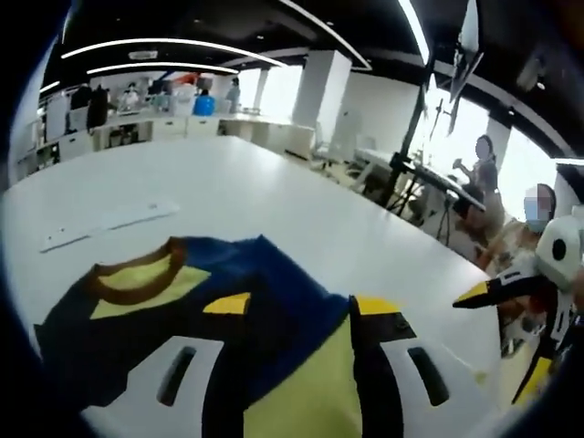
(1) In terms of distance from the camera, does the white table at (x=274, y=201) exceed the surface at (x=258, y=78)? Return a boolean.
Solution: False
(2) Along the viewing direction, how far away is the navy garment at (x=219, y=324)?
Solution: 3.0 in
(3) Estimate how far the navy garment at (x=219, y=324) lies from the surface at (x=233, y=235) in the physical scene.
Solution: 7.5 in
(4) distance camera the surface at (x=206, y=134)
Solution: 73.6 in
(5) The surface at (x=255, y=101) — depth?
Solution: 187.8 in
(6) Please compute the straight-line distance between the white table at (x=274, y=201) and the surface at (x=255, y=101).
Solution: 220.7 in
